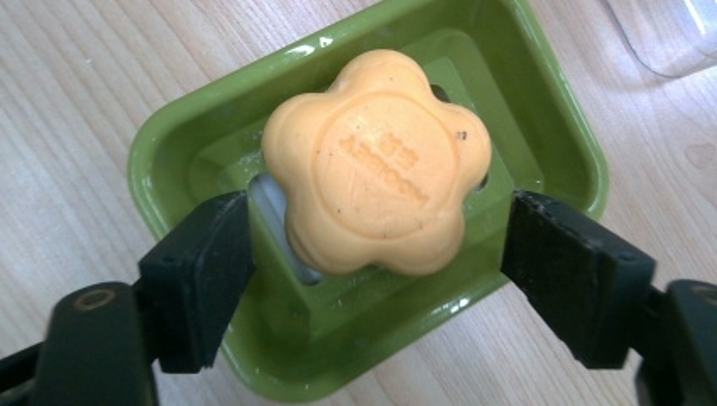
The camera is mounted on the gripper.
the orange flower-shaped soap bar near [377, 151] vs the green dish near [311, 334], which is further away green dish
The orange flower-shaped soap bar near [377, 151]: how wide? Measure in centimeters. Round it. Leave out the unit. 6
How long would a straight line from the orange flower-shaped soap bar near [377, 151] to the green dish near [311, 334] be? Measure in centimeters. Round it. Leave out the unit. 6
